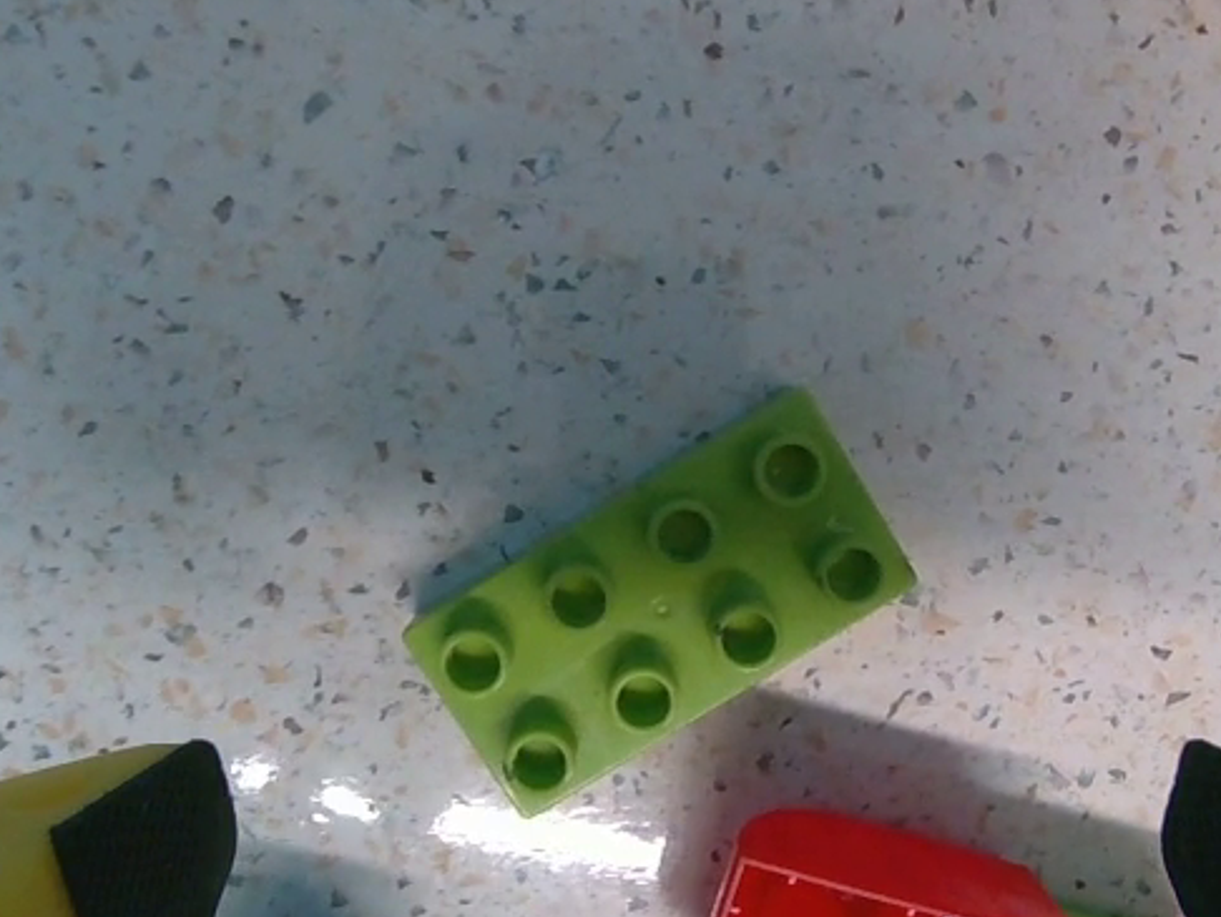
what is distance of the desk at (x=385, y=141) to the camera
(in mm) 132
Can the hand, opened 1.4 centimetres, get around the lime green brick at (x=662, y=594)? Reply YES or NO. NO
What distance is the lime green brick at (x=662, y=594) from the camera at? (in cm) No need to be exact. 13
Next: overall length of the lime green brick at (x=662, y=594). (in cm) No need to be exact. 6
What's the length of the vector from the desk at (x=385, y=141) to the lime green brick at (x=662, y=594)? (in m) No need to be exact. 0.07
